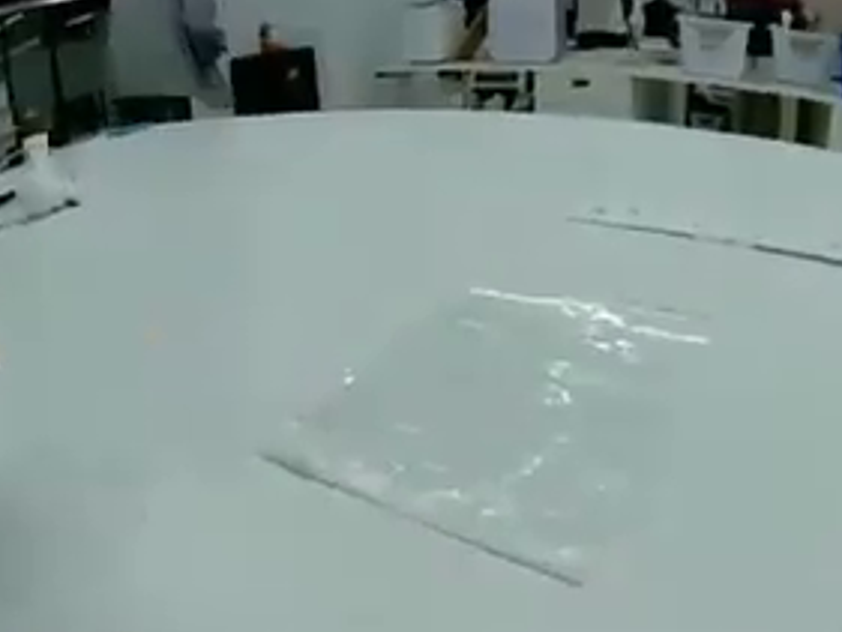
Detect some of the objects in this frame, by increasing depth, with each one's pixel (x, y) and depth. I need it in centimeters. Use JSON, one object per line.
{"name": "clear plastic bag", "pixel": [525, 429], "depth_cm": 31.0}
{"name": "white box", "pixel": [708, 46], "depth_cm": 210.5}
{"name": "white box", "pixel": [795, 58], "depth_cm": 217.1}
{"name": "white desk", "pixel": [576, 82], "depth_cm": 229.4}
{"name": "white box", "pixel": [429, 31], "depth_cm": 245.2}

